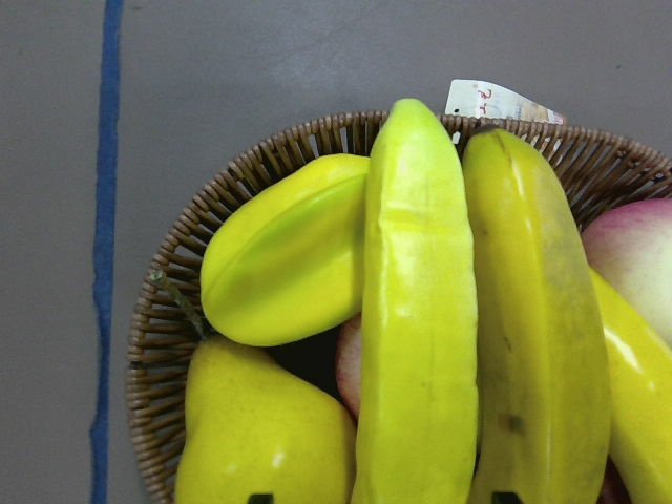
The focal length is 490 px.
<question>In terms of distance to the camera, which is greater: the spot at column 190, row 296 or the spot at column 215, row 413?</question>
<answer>My answer is the spot at column 190, row 296.</answer>
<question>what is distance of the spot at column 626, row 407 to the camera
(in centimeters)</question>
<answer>It's roughly 16.6 cm from the lens.</answer>
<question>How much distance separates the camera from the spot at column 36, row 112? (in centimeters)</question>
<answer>About 24.6 cm.</answer>
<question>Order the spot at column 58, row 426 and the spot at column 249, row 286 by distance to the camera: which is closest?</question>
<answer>It's the spot at column 249, row 286.</answer>
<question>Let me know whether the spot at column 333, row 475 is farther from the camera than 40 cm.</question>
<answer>No.</answer>
